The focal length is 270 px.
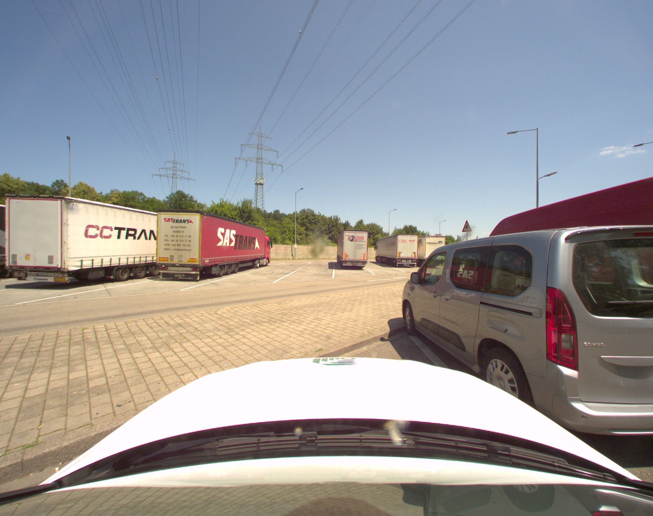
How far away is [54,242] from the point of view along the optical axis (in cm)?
1160

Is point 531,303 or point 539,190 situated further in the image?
point 539,190

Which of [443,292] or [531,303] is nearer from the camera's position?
[531,303]

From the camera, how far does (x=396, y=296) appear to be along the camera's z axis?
30.2 feet

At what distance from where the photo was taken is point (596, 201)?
4.05m

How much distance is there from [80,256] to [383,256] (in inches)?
1437

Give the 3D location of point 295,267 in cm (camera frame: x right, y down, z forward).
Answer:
(-335, 99, 2859)

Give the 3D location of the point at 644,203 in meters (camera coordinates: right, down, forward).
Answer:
(4.11, -0.70, 3.37)

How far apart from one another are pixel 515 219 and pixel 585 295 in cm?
504

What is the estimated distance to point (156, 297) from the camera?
1035 cm

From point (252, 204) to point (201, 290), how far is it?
3792 centimetres

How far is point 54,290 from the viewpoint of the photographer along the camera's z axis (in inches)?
461

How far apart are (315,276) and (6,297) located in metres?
14.6

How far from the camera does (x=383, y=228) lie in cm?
7292

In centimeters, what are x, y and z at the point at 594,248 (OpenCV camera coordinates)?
(218, -7, 213)

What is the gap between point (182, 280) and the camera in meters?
15.8

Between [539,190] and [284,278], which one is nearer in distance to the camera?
[284,278]

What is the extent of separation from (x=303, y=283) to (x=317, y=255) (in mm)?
37687

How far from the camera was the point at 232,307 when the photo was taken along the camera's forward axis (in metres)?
7.08

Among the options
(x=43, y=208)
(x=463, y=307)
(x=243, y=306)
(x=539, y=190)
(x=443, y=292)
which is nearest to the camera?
(x=463, y=307)

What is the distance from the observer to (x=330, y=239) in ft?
197

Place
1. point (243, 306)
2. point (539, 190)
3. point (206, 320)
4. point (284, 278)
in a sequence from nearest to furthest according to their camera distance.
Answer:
point (206, 320), point (243, 306), point (284, 278), point (539, 190)

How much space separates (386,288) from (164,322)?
833cm
